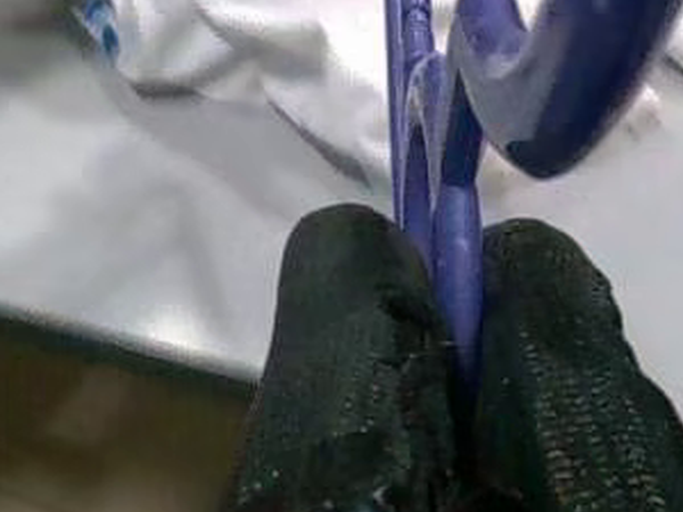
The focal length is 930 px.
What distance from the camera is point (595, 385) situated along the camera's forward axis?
6.4 centimetres

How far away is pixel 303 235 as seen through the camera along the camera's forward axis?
0.08 metres

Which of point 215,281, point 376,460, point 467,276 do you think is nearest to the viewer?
point 376,460

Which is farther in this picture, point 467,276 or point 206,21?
point 206,21

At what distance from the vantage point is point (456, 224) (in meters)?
0.08

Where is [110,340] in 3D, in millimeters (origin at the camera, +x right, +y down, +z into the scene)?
(-63, 23, 257)

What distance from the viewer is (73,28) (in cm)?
39.1

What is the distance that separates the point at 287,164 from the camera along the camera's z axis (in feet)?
0.98

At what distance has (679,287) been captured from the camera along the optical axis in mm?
238

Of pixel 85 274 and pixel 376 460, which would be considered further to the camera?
pixel 85 274

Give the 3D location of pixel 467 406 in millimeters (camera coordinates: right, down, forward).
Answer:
(10, 12, 72)

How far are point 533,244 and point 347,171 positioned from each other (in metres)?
0.21

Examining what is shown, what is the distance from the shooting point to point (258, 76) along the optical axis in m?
0.31

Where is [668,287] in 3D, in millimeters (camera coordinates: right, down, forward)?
(87, 8, 238)

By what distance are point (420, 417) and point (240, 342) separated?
0.617ft

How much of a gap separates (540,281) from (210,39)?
25.4 centimetres

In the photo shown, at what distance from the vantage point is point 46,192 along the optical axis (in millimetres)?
307

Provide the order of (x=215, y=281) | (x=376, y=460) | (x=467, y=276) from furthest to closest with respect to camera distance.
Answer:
(x=215, y=281), (x=467, y=276), (x=376, y=460)

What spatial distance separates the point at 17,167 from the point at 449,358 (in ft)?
0.91

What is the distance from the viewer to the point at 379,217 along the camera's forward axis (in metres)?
0.08

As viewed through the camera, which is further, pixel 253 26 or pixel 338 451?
pixel 253 26

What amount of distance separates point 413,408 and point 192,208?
0.23 metres

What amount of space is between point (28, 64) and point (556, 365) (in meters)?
0.35
